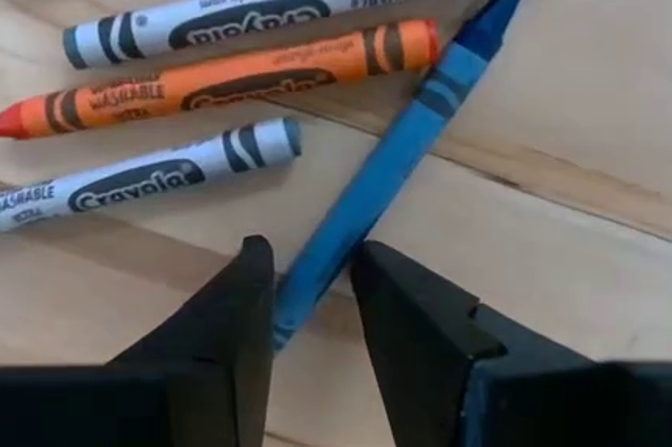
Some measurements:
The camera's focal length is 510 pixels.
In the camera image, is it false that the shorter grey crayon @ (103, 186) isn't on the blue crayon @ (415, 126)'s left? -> yes
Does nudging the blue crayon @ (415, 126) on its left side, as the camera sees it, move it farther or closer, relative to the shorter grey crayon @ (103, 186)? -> farther
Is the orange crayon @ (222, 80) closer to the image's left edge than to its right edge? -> yes
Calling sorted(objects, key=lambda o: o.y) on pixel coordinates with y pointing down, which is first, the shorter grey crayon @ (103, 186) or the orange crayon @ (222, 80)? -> the orange crayon
